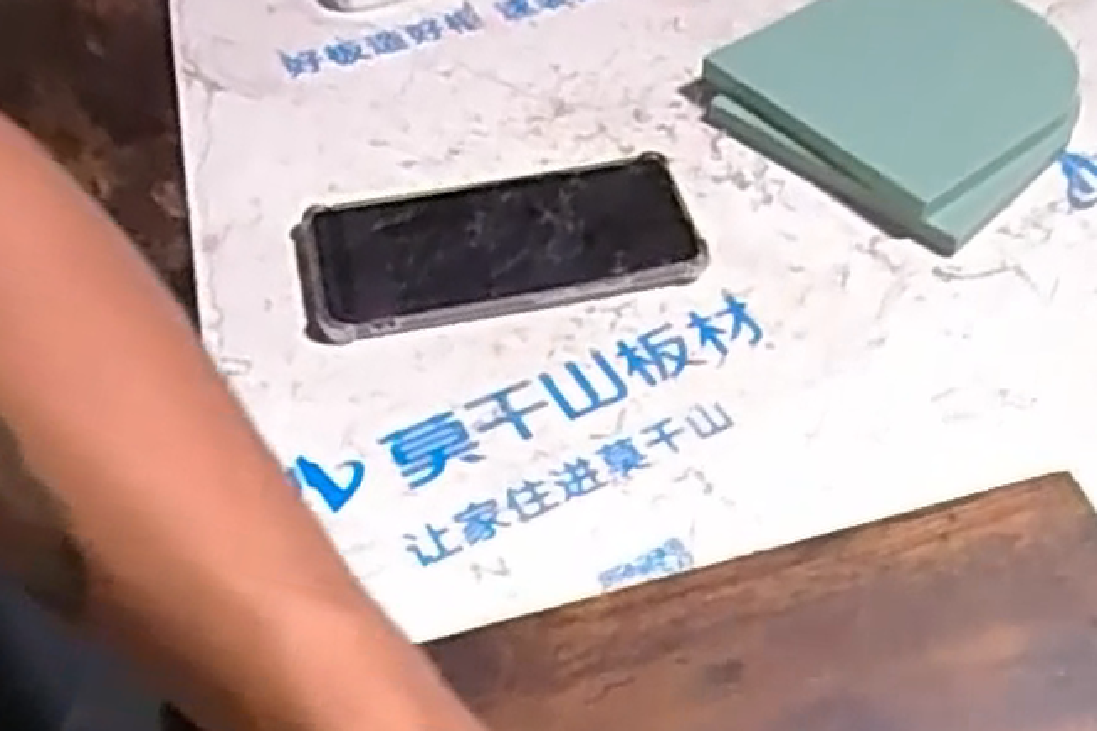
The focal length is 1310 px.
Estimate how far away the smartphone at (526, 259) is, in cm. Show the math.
Edges: (300, 282), (693, 219)
Physical size parallel to the image plane ≈ 17.5 cm
Size in the image = sqrt((693 - 300)^2 + (282 - 219)^2) = 398 px
Distance = focal length * physical size / size in the image = 1310 * 17.5 / 398 = 57.6 cm
